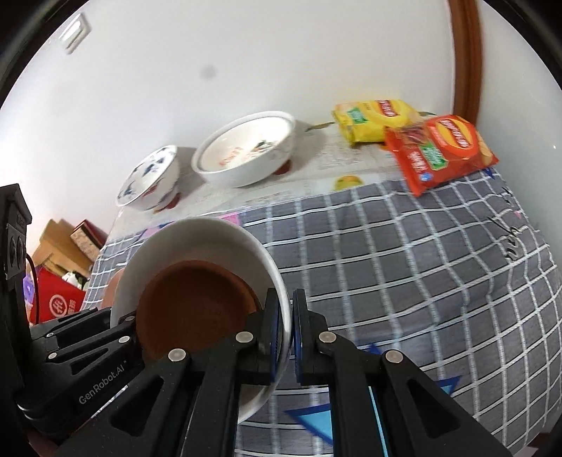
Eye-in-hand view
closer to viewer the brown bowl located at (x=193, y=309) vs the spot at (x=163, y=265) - the brown bowl located at (x=193, y=309)
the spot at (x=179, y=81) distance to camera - 13 inches
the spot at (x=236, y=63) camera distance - 12 inches
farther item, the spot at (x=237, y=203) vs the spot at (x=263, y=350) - the spot at (x=237, y=203)
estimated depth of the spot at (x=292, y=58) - 12 inches
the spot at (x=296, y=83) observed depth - 14 inches
